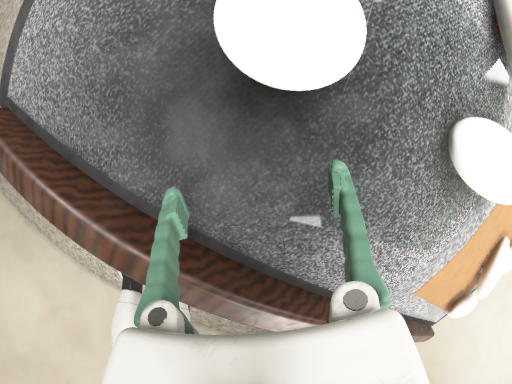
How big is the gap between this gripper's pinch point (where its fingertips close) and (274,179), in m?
0.04

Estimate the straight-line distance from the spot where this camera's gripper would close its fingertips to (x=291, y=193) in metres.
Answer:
0.05

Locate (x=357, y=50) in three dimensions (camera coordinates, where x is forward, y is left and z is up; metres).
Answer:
(0.108, -0.069, 0.097)

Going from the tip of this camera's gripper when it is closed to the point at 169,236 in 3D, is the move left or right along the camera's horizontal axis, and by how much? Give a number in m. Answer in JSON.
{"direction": "left", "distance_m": 0.055}

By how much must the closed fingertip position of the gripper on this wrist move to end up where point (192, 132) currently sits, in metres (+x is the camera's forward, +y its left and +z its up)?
(0.006, 0.058, 0.053)

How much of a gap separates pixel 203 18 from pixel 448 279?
2.295ft

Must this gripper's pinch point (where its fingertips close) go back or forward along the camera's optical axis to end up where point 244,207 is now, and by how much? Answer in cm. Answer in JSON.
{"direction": "forward", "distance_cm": 4.6}

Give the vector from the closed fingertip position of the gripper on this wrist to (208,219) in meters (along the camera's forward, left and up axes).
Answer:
(0.054, 0.053, -0.033)

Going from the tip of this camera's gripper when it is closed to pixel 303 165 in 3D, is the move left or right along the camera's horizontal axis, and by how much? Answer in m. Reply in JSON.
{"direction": "right", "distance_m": 0.048}

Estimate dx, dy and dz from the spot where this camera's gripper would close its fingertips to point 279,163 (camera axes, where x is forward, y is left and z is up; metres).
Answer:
(0.022, -0.024, 0.025)

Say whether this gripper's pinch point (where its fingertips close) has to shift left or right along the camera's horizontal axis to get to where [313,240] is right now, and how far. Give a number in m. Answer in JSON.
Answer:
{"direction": "right", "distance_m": 0.072}

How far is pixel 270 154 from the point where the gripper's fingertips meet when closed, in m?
0.04

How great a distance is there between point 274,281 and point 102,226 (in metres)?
0.23

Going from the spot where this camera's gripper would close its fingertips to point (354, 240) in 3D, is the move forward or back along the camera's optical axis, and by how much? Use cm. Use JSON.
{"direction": "back", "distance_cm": 8.6}

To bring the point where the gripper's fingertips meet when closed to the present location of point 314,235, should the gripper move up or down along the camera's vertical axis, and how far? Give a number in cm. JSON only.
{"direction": "down", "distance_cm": 5.5}

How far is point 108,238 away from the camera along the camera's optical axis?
0.572 feet

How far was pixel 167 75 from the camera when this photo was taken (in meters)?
0.16

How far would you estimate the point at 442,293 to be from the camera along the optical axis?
0.38m

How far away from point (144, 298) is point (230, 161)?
145 millimetres

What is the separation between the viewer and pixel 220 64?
0.505 ft
